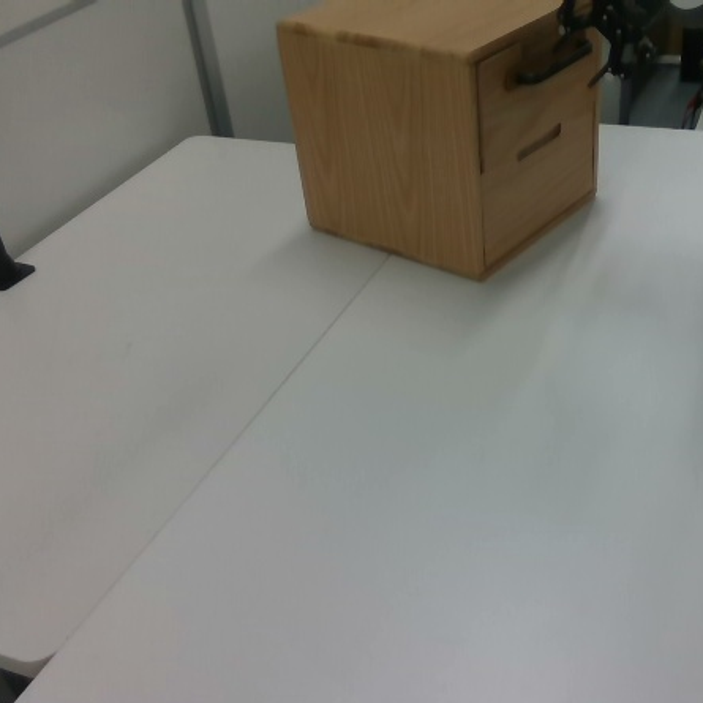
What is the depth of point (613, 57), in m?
1.292
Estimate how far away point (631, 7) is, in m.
1.210
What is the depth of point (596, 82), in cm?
134.1
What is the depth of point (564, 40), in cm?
131.4
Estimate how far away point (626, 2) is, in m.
1.211
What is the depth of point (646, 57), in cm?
127.4
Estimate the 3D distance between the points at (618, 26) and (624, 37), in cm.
1.7
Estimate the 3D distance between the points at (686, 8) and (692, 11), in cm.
0.8
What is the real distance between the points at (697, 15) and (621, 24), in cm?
22.5
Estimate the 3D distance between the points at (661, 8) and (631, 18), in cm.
3.8
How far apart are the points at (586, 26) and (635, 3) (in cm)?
8.9
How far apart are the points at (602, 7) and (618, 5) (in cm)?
4.2
